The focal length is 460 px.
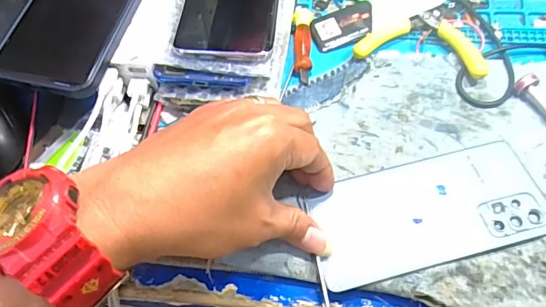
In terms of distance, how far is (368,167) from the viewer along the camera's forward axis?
32.4 centimetres

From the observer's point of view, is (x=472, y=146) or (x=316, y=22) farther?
(x=316, y=22)

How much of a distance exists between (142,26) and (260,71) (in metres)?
0.10

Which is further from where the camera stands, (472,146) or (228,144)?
(472,146)

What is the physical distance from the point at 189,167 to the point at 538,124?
26.0 centimetres

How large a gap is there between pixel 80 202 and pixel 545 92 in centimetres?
33.0

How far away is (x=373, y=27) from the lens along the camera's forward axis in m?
0.38

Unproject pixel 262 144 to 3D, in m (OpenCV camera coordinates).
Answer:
(-0.006, -0.005, 0.239)

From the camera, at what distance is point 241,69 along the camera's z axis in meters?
0.33

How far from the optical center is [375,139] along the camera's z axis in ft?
1.10

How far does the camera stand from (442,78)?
360mm

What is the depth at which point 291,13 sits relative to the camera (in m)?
0.38

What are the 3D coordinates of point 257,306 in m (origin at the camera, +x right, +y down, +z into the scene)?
(-0.010, 0.096, 0.286)

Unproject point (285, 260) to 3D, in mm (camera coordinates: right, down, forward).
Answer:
(8, 68, 288)

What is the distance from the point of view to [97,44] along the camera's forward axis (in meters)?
0.33

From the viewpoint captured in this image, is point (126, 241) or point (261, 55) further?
point (261, 55)

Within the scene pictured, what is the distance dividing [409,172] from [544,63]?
15.0 cm

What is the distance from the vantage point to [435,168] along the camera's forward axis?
1.044 ft

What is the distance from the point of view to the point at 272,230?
0.26 m

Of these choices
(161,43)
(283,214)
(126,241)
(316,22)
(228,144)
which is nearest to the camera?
(126,241)

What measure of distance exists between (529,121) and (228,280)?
24.4 centimetres

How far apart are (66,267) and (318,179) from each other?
6.42 inches

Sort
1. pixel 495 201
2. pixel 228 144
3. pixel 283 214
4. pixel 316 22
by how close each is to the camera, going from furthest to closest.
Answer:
1. pixel 316 22
2. pixel 495 201
3. pixel 283 214
4. pixel 228 144
